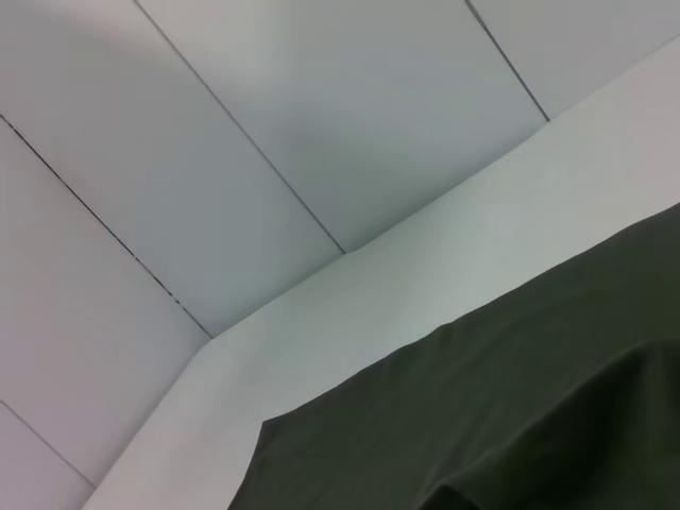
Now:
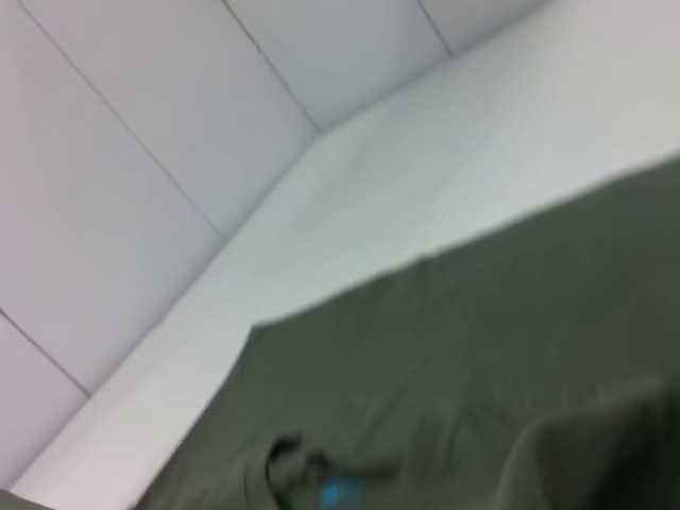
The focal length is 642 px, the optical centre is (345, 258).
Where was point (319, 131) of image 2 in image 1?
[206, 332]
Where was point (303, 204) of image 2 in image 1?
[183, 440]
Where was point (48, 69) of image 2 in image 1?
out of view
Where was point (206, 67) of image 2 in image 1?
[66, 278]
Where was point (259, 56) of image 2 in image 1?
[132, 258]
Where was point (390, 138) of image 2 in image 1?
[284, 349]
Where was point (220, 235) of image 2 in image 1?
[83, 482]
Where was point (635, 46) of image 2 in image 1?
[553, 249]
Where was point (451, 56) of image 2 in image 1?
[343, 252]
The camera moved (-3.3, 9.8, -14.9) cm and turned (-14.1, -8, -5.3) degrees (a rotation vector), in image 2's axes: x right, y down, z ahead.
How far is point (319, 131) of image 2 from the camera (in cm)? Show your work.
Same point in image 1: (206, 332)
Lens distortion: small
Corrected for the turn = (206, 332) rotated by (14.1, 8, 5.3) degrees = (299, 164)
Disparity in y = 164 - 131 = 33 px
Pixels from centre = 164 - 258 = -94 px
Depth = (focal length * move down - pixels from centre * move ahead) / disparity = (642 * 9.8 - (-94) * (-14.9)) / 33 = (6291.6 - 1400.6) / 33 = 4891 / 33 = 148.2 cm
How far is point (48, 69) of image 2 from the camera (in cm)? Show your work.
Same point in image 1: out of view, so can't triangulate
Depth: about 107.5 cm
